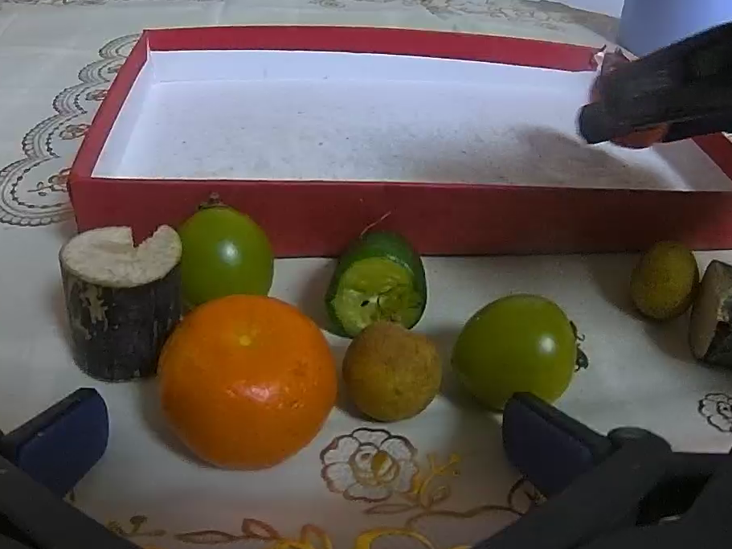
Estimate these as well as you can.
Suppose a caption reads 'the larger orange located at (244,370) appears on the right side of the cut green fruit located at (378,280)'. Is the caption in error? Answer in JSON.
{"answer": "yes"}

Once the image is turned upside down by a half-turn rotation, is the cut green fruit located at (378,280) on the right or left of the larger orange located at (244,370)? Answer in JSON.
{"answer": "left"}

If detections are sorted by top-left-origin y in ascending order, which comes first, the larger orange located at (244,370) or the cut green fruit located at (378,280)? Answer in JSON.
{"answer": "the cut green fruit"}

